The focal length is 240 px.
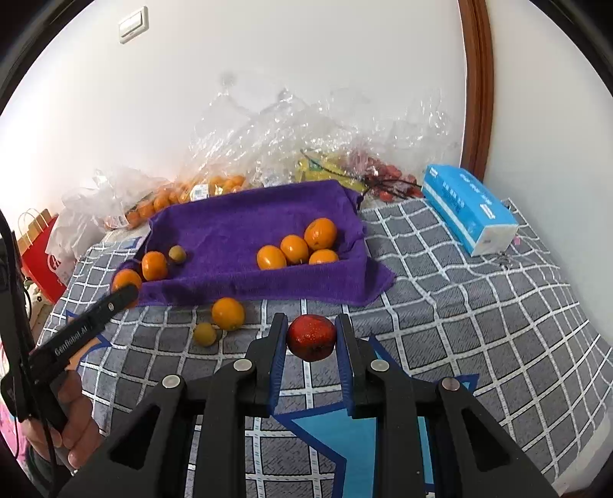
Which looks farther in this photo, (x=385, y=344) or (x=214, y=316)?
(x=214, y=316)

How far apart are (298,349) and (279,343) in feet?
0.05

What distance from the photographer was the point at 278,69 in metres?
0.36

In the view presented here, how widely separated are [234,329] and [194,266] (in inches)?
5.26

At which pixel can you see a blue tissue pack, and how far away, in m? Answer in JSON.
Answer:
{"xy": [469, 209], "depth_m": 0.248}

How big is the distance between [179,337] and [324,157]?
360mm

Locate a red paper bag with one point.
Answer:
[42, 245]

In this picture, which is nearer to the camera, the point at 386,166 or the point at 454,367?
the point at 454,367

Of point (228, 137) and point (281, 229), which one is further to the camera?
point (228, 137)

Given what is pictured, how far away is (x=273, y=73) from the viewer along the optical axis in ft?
1.21

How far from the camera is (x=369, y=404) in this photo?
0.06m

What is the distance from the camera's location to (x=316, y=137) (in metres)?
0.38

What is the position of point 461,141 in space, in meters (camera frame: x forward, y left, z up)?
(0.464, -0.389, 0.310)

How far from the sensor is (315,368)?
0.19m

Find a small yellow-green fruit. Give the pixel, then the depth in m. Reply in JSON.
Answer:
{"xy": [204, 334], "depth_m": 0.209}

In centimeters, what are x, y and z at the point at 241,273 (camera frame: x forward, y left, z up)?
(23.7, 7.2, -1.3)

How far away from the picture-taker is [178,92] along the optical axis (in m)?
0.36

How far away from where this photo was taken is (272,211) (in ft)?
1.26

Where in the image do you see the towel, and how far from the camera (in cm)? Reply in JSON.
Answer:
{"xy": [238, 226], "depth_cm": 36.2}

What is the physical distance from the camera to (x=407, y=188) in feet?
1.26

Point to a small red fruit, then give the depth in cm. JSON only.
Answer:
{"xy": [311, 337], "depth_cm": 10.0}

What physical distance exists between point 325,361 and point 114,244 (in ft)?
1.61
